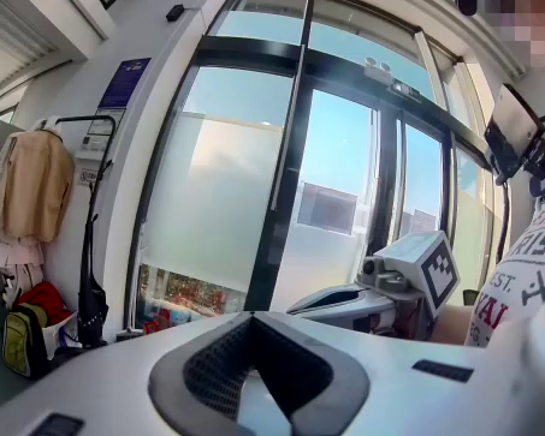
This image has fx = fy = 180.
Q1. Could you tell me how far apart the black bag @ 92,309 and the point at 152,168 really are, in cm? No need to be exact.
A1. Looks like 102 cm.

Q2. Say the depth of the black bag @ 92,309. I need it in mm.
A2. About 567 mm from the camera.

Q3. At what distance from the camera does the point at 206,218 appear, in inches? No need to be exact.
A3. Somewhere near 51 in.

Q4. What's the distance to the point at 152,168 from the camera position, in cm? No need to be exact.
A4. Looks like 116 cm.

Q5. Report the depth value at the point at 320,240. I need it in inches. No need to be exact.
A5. Close to 52 in.

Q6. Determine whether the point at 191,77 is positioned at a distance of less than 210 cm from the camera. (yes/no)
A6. Yes

